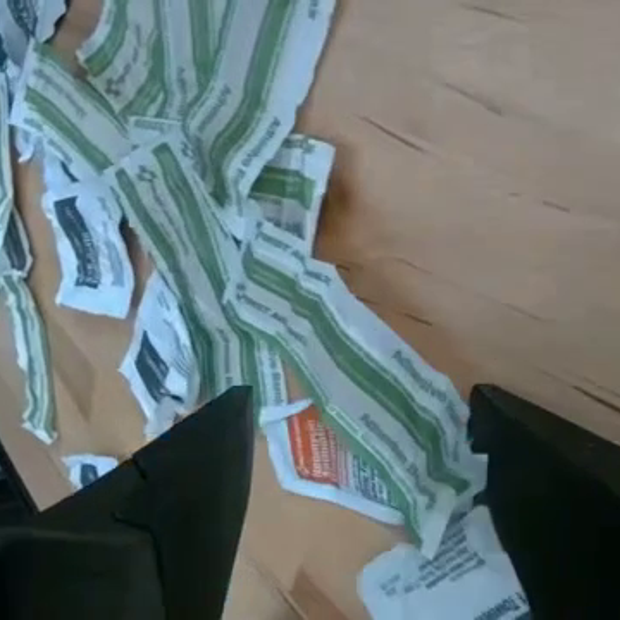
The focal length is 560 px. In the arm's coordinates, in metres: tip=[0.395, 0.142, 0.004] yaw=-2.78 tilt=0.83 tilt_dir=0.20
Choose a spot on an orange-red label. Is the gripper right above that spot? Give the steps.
Orange-red label: at (322, 452)
Going straight down, the gripper lands at: (404, 391)
Gap right in the image: about -0.023 m
Gap up in the image: about -0.022 m
Image right, in the arm's axes = (cos(yaw), sin(yaw)) = (cos(-2.78), sin(-2.78)) = (-0.935, -0.354)
Image up, in the arm's axes = (-sin(yaw), cos(yaw)) = (0.354, -0.935)
Move = gap right * image right + gap up * image up = -0.023 * (-0.935, -0.354) + (-0.022) * (0.354, -0.935) = (0.014, 0.029) m
New position = tip + move = (0.395, 0.142) + (0.014, 0.029) = (0.409, 0.171) m
Distance to move = sqrt(0.014^2 + 0.029^2) = 0.032 m
Lined up (within 0.02 m)? 0.032 >= 0.02, so no
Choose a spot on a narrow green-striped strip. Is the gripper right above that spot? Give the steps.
Narrow green-striped strip: at (334, 352)
Going straight down, the gripper lands at: (404, 391)
Gap right in the image: about -0.018 m
Gap up in the image: about 0.005 m
Image right, in the arm's axes = (cos(yaw), sin(yaw)) = (cos(-2.78), sin(-2.78)) = (-0.935, -0.354)
Image up, in the arm's axes = (-sin(yaw), cos(yaw)) = (0.354, -0.935)
Move = gap right * image right + gap up * image up = -0.018 * (-0.935, -0.354) + 0.005 * (0.354, -0.935) = (0.019, 0.002) m
New position = tip + move = (0.395, 0.142) + (0.019, 0.002) = (0.414, 0.144) m
Distance to move = sqrt(0.019^2 + 0.002^2) = 0.019 m
Lined up (within 0.02 m)? 0.019 < 0.02, so yes
